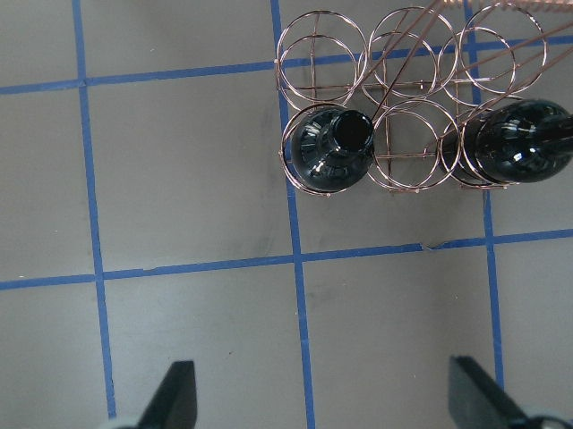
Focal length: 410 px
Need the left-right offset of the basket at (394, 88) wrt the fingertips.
Right: 11.6 centimetres
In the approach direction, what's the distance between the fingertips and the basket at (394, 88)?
36.4 centimetres
